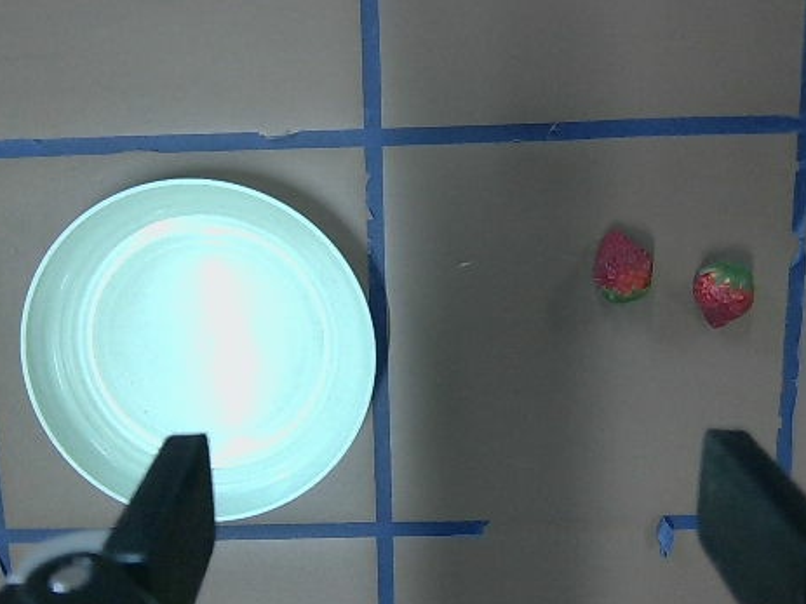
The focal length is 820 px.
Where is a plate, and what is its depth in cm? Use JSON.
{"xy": [194, 305], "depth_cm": 46.3}
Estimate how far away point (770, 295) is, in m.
0.463
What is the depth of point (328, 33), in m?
0.436
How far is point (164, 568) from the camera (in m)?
0.118
